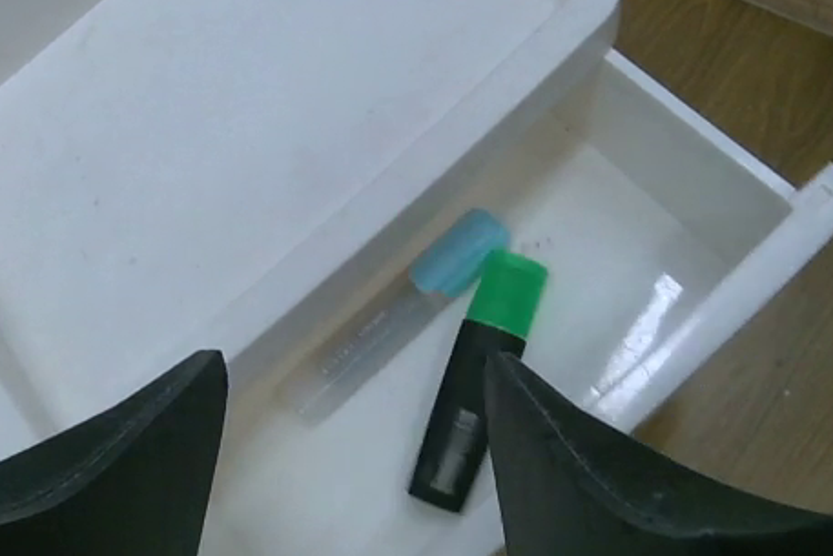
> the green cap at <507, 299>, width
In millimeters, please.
25 mm.
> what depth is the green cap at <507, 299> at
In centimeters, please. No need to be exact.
29 cm.
